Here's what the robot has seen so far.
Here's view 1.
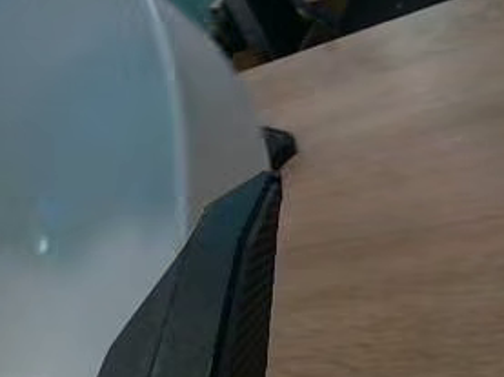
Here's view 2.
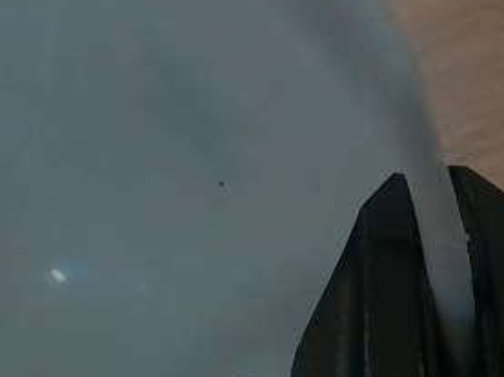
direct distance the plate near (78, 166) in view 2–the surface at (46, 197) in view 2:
13 mm
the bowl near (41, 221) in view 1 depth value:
258 mm
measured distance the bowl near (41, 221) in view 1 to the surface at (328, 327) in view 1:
127 mm
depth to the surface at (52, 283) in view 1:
254 mm
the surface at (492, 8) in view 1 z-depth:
432 mm
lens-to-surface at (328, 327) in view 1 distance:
318 mm
